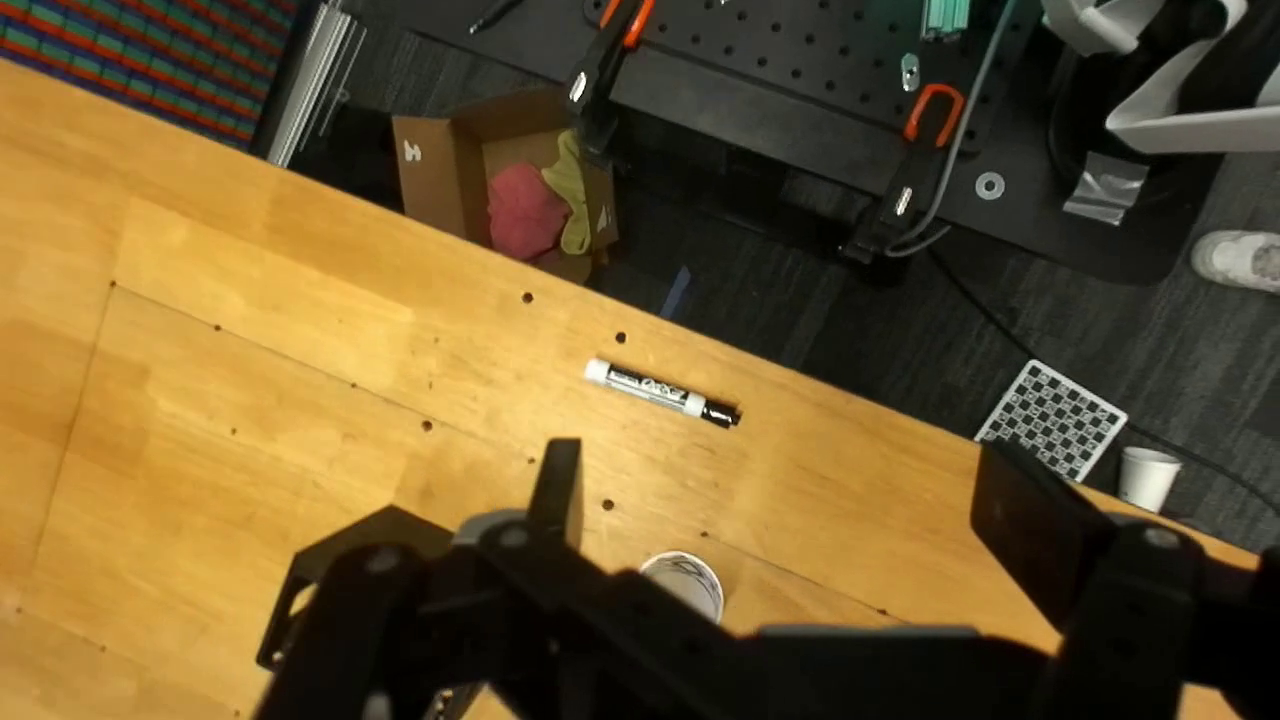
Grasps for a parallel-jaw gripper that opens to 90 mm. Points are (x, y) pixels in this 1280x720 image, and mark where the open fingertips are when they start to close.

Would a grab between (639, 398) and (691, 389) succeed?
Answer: No

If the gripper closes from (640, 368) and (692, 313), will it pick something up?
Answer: No

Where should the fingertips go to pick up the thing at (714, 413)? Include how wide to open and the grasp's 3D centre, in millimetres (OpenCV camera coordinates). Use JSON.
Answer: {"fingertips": [[656, 418], [674, 369]], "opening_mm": 40, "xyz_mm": [17, 22, 557]}

